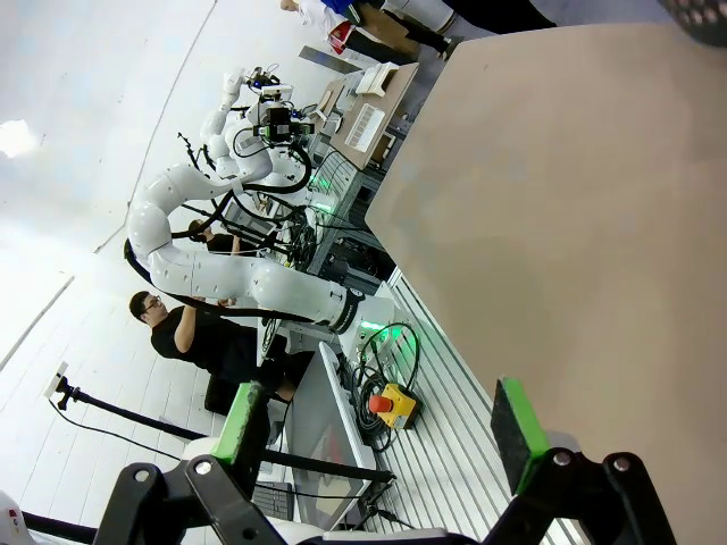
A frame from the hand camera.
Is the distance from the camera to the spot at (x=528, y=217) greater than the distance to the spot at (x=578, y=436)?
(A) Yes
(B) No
A

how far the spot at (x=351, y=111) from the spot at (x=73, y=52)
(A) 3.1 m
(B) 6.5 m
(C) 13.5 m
A

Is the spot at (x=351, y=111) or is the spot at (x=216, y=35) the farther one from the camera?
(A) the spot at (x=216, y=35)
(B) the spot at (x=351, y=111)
A

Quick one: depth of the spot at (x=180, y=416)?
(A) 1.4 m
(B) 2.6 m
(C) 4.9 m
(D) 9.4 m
B

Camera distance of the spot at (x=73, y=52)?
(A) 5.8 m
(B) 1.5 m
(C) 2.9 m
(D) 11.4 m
C

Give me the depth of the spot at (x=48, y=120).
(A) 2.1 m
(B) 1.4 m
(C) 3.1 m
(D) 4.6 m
C

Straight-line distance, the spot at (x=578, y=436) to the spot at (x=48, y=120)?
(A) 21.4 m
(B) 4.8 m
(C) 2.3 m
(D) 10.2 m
B

